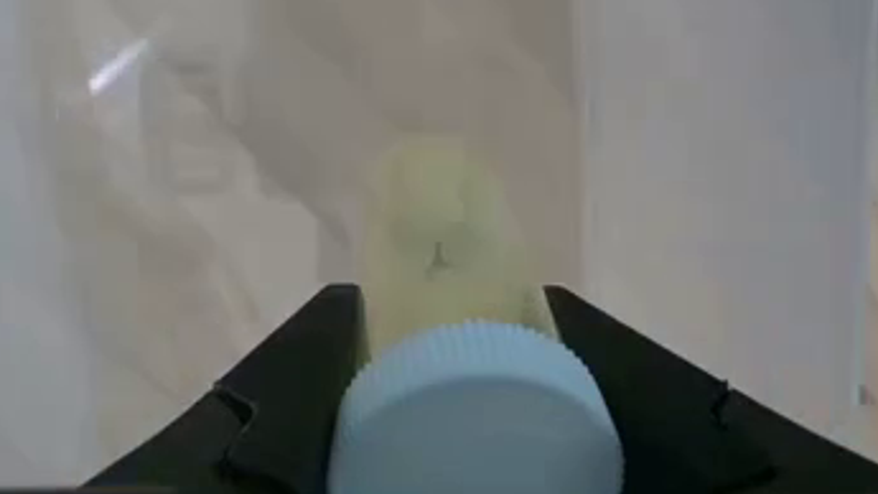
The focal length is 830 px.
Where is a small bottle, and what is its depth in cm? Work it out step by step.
Position in the image: (474, 449)
Edges: (367, 354), (596, 388)
Size in the image = sqrt((596 - 367)^2 + (388 - 354)^2) = 232 px
Actual size ≈ 2.1 cm
Depth = focal length * actual size / size in the image = 830 * 2.1 / 232 = 7.5 cm
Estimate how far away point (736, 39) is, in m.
0.190
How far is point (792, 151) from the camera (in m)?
0.197
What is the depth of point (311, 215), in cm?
19.0
